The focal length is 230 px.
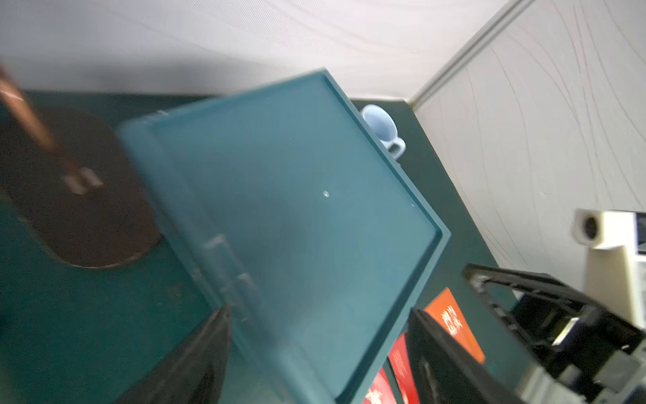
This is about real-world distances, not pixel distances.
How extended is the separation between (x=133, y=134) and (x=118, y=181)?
22.2 centimetres

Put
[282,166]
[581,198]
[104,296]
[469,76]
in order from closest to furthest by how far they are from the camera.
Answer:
[282,166], [104,296], [581,198], [469,76]

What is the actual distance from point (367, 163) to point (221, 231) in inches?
5.40

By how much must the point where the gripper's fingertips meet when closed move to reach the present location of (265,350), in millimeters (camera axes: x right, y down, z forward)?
(-29, 27, 25)

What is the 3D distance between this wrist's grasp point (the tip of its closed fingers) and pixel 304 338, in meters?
0.05

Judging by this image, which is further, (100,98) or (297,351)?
(100,98)

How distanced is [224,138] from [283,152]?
1.67 inches

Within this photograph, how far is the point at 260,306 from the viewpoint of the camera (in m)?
0.13

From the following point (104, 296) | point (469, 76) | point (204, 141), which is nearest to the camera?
point (204, 141)

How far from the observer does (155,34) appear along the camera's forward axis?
12.41 inches

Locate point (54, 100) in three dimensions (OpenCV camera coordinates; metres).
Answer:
(-0.360, -0.120, 0.305)

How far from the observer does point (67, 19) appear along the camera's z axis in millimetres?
268

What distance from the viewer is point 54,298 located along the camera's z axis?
0.785 feet

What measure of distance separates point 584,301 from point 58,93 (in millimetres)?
641

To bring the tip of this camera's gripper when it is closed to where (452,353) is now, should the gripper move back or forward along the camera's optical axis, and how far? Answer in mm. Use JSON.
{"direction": "back", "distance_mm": 28}

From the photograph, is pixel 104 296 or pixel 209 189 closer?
pixel 209 189

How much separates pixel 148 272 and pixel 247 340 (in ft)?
0.78

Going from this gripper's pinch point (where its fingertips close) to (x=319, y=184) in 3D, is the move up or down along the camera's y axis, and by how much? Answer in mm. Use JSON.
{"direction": "up", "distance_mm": 59}

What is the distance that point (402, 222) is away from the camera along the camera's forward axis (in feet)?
0.66

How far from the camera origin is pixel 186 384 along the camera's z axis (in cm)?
6.6

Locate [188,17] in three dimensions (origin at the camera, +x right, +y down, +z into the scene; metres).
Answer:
(-0.182, -0.232, 0.313)

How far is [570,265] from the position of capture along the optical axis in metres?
0.54

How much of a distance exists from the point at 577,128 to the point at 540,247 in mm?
277

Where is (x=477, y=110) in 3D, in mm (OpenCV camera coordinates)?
(431, -216, 616)

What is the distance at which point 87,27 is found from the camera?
0.28 meters

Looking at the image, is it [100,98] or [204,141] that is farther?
[100,98]

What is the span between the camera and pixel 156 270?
0.935 ft
